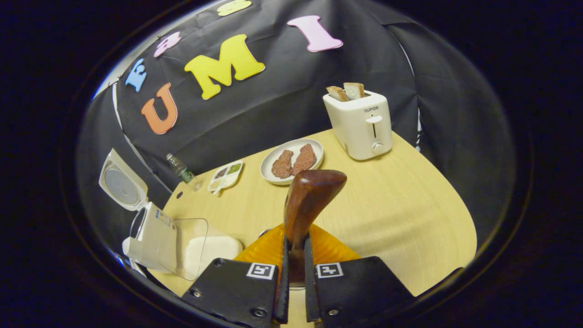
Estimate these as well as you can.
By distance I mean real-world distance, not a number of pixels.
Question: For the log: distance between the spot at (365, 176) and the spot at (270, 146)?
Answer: About 20.8 inches.

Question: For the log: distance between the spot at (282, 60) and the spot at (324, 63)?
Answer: About 7.2 inches.

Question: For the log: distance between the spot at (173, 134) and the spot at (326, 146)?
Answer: About 33.1 inches.

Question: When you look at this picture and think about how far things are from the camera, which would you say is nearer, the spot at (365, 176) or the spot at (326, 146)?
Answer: The spot at (365, 176).

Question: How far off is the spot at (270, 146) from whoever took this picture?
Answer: About 28.4 inches.

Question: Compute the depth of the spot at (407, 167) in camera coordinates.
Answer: About 10.0 inches.

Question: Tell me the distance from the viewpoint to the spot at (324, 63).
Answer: About 18.6 inches.

